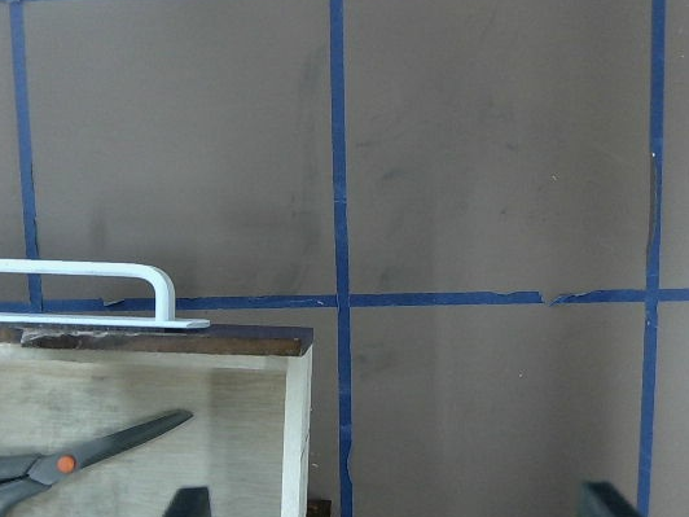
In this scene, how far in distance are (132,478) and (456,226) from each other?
29.0 cm

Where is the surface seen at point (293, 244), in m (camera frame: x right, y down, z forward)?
(-0.040, -0.011, 0.472)

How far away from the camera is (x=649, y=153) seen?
18.12 inches

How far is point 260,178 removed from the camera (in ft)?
1.536

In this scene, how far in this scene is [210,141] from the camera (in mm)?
467

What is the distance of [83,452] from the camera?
36.9 cm

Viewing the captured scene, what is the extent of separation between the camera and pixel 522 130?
461mm

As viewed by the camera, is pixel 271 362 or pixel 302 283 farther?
pixel 302 283

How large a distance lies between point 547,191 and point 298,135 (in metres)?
0.196

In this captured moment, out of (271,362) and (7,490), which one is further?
(7,490)

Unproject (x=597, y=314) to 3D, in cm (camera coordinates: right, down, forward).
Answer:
(19.9, 4.4, 47.3)

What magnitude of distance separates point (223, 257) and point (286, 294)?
5.8 cm

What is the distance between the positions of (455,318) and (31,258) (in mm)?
340

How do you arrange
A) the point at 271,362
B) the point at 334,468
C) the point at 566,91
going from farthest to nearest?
1. the point at 334,468
2. the point at 566,91
3. the point at 271,362

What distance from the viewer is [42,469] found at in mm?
368

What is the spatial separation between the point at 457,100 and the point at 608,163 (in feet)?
0.409

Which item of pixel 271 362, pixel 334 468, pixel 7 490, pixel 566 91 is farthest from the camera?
pixel 334 468

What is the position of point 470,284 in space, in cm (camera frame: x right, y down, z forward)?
(9.9, 2.0, 47.3)

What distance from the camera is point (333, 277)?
1.555ft

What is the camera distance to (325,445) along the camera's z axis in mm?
487

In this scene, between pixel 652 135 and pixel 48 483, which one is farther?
pixel 652 135

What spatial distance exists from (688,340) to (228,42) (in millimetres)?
426

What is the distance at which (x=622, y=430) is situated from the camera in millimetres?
481
